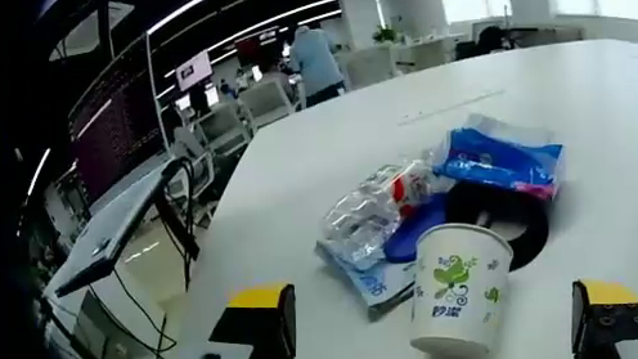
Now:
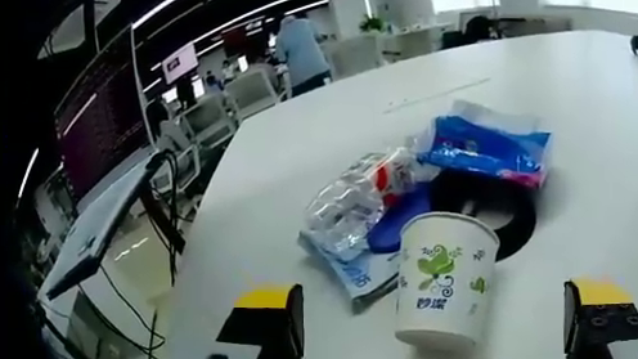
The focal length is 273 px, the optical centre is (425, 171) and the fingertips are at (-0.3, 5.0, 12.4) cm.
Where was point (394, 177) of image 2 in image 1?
[411, 189]
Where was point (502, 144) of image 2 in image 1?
[516, 157]
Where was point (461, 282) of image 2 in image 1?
[475, 291]
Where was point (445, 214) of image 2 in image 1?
[460, 225]
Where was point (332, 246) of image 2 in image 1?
[349, 255]
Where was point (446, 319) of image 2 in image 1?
[461, 327]
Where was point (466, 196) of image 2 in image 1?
[480, 207]
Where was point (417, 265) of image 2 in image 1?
[433, 275]
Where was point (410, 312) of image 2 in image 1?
[426, 320]
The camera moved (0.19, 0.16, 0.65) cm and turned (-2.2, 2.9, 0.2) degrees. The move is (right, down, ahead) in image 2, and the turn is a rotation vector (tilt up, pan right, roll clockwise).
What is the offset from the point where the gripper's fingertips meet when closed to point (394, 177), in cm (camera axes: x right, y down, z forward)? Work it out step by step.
In image 1: (411, 189)
Lens distortion: small
Without the rotation = (411, 189) rotated by (2.2, -2.9, -0.2) degrees = (397, 179)
Disparity in x = 397 - 394 = 3 px, too small to triangulate
Depth ~ 27.2 cm
Right of the camera = (x - centre x) * depth / focal length = (394 - 425) * 27.2 / 273 = -3.1 cm
Down from the camera = (y - centre y) * depth / focal length = (177 - 171) * 27.2 / 273 = 0.6 cm
From the fingertips = (right, down, depth) - fingertips = (-3.1, 0.6, 27.2) - (-0.3, 5.0, 12.4) = (-2.8, -4.4, 14.8) cm
Between the fingers? no
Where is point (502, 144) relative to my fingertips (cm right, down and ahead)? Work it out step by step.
In image 1: (516, 157)
Lens distortion: small
Without the rotation = (516, 157) rotated by (2.2, -2.9, -0.2) degrees = (501, 146)
Disparity in y = 146 - 144 = 2 px, too small to triangulate
Depth ~ 28.1 cm
Right of the camera ~ 8.1 cm
Down from the camera ~ -2.8 cm
From the fingertips = (right, down, depth) - fingertips = (8.1, -2.8, 28.1) - (-0.3, 5.0, 12.4) = (8.4, -7.8, 15.7) cm
Between the fingers? no
